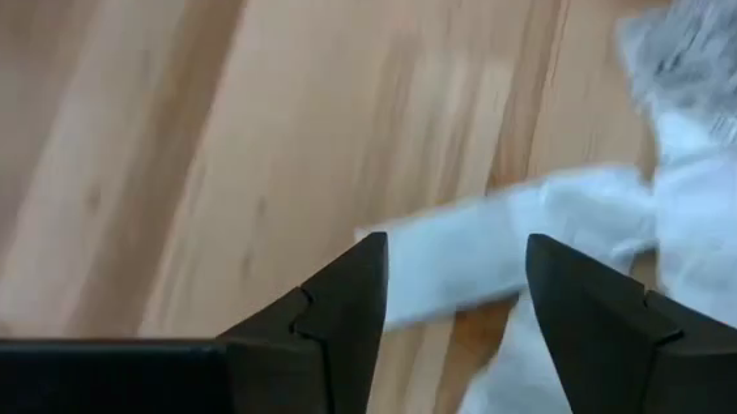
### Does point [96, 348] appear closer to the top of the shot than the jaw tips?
No

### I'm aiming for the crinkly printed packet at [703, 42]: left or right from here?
Right

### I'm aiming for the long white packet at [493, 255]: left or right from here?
Right

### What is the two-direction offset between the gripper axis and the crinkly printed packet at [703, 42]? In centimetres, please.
Right 7.8 cm and up 5.2 cm

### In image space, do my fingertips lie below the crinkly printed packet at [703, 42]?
Yes

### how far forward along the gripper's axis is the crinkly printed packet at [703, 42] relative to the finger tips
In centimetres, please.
4.0 cm

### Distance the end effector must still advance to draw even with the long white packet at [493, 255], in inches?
0.7 in

